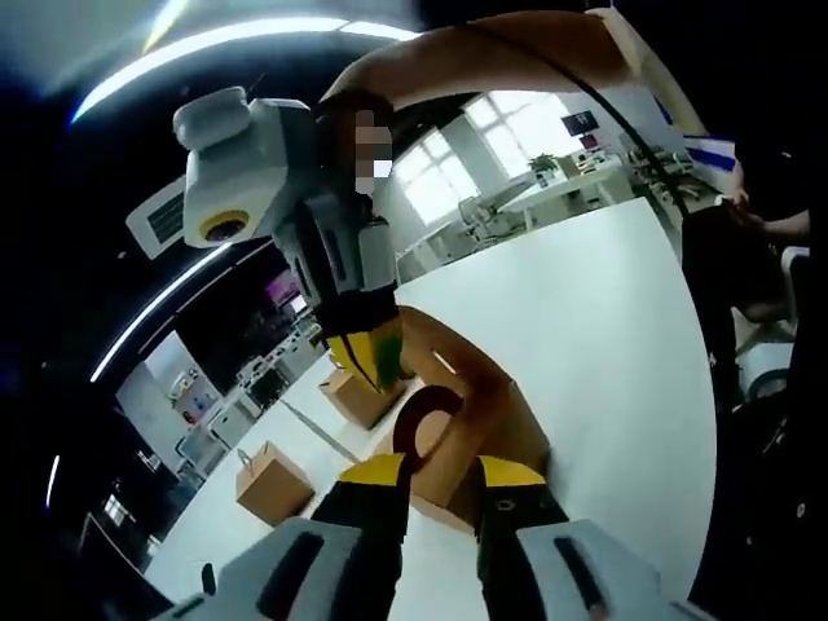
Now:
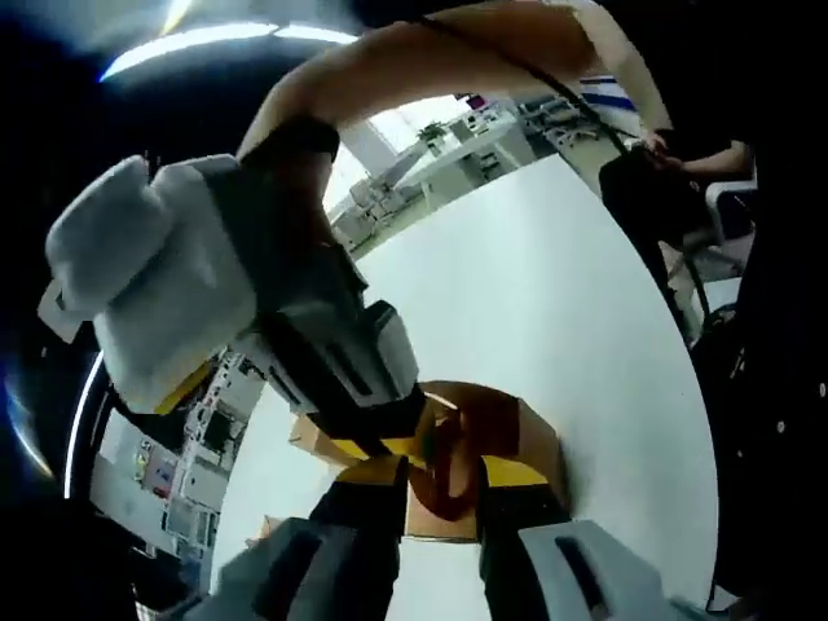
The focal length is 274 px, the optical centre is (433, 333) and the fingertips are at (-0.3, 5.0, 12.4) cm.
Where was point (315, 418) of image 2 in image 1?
[318, 310]
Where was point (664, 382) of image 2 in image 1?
[681, 433]
